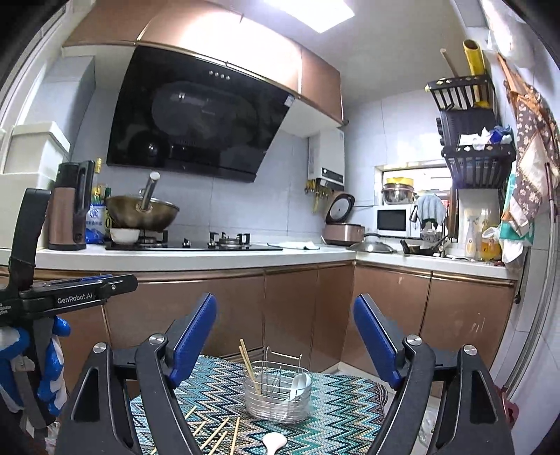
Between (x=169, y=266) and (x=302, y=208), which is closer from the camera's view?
(x=169, y=266)

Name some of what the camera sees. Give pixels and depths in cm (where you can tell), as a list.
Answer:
- white counter (196, 257): 61.3 cm
- rice cooker (343, 228): 157.9 cm
- wok (142, 210): 62.0 cm
- microwave (392, 219): 150.7 cm
- kettle (68, 207)
- zigzag-patterned mat (343, 413): 38.5 cm

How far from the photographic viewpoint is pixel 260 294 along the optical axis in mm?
784

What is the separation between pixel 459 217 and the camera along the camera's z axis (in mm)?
1123

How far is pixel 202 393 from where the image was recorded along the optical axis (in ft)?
1.407

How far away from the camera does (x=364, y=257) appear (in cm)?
113.1

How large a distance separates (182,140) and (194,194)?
34.9 centimetres

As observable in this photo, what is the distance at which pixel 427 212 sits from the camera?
1.125 meters

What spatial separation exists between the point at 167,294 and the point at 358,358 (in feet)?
3.645

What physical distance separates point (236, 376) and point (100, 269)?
1.614 ft

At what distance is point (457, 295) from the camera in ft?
2.379

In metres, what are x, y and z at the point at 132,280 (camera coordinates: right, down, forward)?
(-0.171, 0.046, 0.194)

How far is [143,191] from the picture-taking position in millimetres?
742

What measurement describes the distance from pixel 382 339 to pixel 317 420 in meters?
0.469

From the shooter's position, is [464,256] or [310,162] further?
[310,162]

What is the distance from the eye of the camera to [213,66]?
2.360 ft

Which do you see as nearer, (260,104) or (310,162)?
(260,104)

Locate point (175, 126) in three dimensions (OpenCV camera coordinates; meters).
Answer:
(-0.495, -0.507, 0.792)
